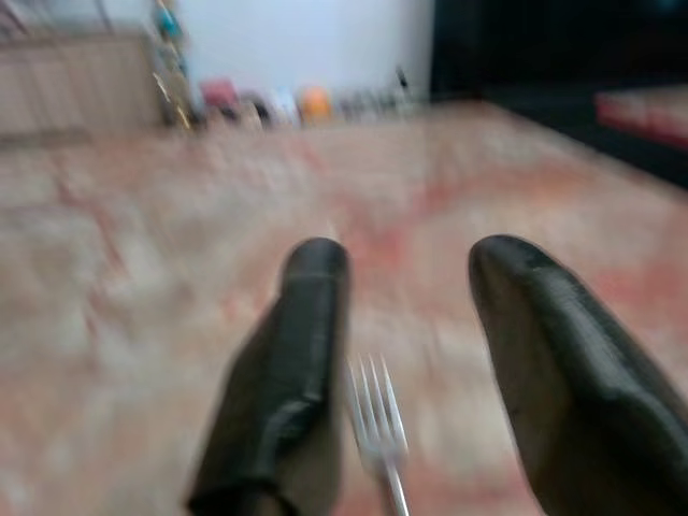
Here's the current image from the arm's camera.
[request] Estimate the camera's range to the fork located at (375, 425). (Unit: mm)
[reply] 227 mm
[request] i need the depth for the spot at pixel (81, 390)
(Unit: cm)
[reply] 25.8 cm
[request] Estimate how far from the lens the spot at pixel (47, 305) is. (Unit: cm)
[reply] 33.9 cm
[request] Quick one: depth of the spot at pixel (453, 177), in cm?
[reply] 57.4 cm
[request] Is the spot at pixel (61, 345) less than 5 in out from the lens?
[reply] no
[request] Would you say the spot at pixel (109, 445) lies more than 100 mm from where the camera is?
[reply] yes
